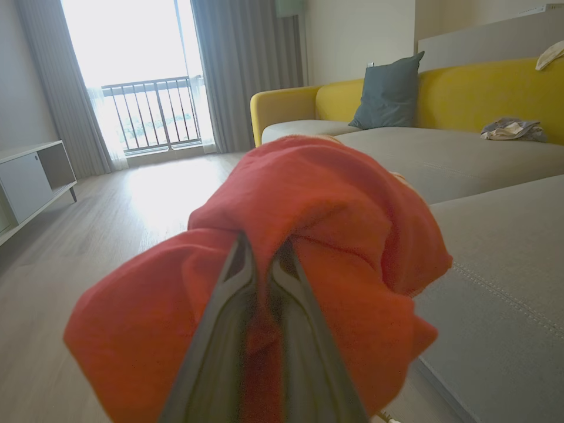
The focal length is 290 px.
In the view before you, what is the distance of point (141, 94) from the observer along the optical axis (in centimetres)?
300.4

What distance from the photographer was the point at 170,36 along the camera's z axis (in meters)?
2.921

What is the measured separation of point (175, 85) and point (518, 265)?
3408 millimetres

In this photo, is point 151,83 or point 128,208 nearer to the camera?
point 128,208

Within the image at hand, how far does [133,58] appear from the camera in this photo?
285.9 centimetres

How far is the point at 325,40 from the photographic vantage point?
2861 mm

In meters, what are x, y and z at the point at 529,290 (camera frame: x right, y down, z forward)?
(0.342, 0.109, 0.401)

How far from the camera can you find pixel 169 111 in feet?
10.375

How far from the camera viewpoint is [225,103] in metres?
3.230

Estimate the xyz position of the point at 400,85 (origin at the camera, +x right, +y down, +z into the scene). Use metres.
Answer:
(0.678, -0.725, 1.648)

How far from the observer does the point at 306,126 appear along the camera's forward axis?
81.54 inches

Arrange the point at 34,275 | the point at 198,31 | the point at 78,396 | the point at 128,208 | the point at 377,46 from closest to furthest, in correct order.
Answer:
the point at 78,396, the point at 34,275, the point at 128,208, the point at 377,46, the point at 198,31

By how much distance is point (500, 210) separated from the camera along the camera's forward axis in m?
0.580

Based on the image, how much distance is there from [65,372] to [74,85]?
2.826 m

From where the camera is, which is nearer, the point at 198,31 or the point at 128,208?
the point at 128,208

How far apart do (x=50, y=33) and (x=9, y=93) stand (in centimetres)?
83.4

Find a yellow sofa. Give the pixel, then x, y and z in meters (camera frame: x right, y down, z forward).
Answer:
[514, 94], at (0.963, -0.484, 1.178)

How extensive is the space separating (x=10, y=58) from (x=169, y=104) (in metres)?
1.388

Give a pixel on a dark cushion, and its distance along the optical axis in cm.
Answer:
(388, 91), 169.8 cm
